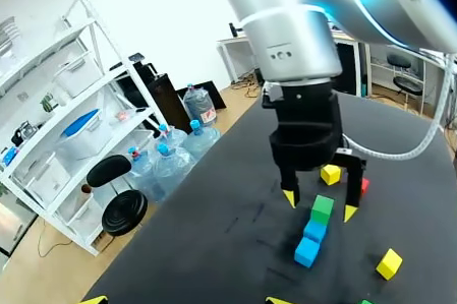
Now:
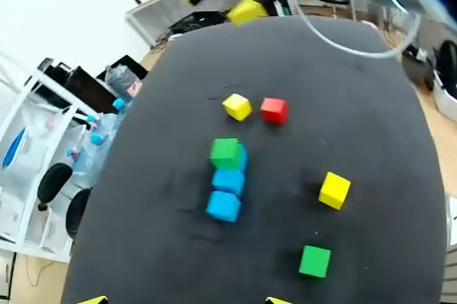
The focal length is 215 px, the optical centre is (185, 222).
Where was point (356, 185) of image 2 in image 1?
[405, 264]
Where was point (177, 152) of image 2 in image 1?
[270, 191]
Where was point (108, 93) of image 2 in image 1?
[184, 110]
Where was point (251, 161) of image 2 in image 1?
[332, 221]
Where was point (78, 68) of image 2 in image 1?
[165, 76]
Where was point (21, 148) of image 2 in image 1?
[89, 126]
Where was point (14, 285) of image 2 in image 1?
[21, 247]
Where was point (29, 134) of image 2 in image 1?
[100, 116]
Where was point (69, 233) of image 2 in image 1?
[104, 224]
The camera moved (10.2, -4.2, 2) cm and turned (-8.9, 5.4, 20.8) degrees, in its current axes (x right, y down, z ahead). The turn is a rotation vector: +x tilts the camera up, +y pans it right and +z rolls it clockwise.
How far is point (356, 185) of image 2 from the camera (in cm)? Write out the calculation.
In image 1: (405, 264)
Lens distortion: too large to triangulate
Depth ≈ 21.2 cm
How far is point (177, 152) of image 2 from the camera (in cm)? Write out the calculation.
In image 1: (270, 191)
Lens distortion: too large to triangulate
Depth ≈ 37.1 cm
